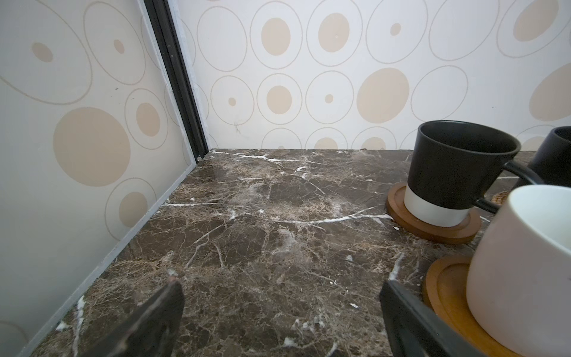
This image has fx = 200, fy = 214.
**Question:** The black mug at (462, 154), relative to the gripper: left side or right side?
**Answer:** right

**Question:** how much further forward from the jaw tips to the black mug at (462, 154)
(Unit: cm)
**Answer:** 12.1 cm

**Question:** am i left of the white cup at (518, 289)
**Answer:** yes

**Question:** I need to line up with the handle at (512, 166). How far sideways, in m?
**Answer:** right by 0.221 m

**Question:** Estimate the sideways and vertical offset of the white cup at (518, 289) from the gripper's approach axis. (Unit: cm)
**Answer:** right by 16.4 cm, then down by 3.8 cm

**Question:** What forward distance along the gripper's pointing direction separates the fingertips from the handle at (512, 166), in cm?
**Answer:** 11.0 cm

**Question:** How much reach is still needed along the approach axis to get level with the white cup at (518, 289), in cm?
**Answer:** 2.8 cm

